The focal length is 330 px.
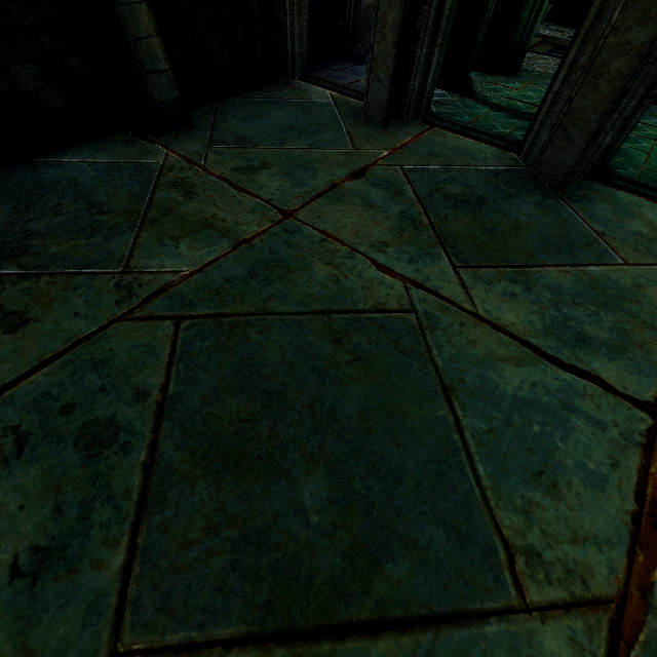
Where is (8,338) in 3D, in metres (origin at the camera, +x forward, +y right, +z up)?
(2.93, -2.86, -0.09)

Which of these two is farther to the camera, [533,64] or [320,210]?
[533,64]

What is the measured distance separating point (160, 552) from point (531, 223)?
208 inches

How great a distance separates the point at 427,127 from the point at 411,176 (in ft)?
6.47

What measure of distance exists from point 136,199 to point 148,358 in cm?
263

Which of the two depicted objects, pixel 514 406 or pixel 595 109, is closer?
pixel 514 406

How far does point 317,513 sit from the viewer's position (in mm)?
2205

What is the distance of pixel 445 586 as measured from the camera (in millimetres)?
2000

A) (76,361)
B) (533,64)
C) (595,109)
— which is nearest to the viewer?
(76,361)

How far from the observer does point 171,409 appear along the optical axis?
260cm

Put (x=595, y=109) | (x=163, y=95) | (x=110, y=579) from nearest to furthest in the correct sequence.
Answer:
(x=110, y=579)
(x=595, y=109)
(x=163, y=95)

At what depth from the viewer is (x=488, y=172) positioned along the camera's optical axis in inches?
207

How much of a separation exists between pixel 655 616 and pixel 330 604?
6.38 feet

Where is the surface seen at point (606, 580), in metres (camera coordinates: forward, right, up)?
(2.06, 1.74, -1.58)

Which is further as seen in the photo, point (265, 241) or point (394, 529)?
point (265, 241)

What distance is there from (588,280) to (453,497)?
10.2 ft

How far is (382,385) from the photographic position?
9.26 ft

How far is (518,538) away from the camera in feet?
7.13

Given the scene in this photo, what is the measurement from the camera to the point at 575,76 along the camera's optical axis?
183 inches

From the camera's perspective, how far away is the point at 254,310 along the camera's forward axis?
3.27 meters

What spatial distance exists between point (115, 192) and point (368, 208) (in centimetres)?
341

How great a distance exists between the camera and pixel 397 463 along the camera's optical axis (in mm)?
2432

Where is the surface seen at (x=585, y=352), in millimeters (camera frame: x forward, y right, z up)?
(3143, 2460, -231)
